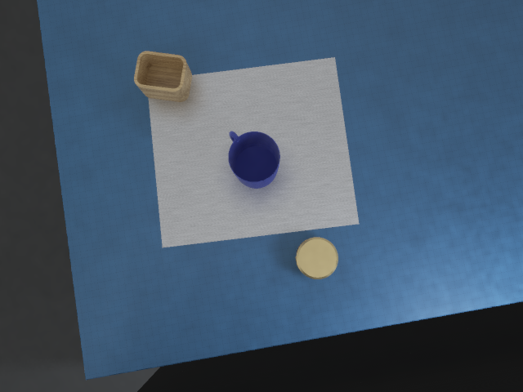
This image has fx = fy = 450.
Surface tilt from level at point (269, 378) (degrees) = 90 degrees
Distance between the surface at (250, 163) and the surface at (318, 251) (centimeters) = 23 cm
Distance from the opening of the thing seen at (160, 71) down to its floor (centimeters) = 6 cm
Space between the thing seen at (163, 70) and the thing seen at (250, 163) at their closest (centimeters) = 14 cm
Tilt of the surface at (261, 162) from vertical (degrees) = 90 degrees
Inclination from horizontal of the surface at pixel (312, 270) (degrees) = 0 degrees
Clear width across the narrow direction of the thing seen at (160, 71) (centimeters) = 7 cm
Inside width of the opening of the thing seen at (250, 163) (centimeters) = 10 cm
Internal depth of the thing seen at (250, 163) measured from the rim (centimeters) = 11 cm
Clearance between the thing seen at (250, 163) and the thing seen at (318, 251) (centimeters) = 14 cm
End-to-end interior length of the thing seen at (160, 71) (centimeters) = 9 cm
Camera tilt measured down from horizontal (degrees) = 83 degrees
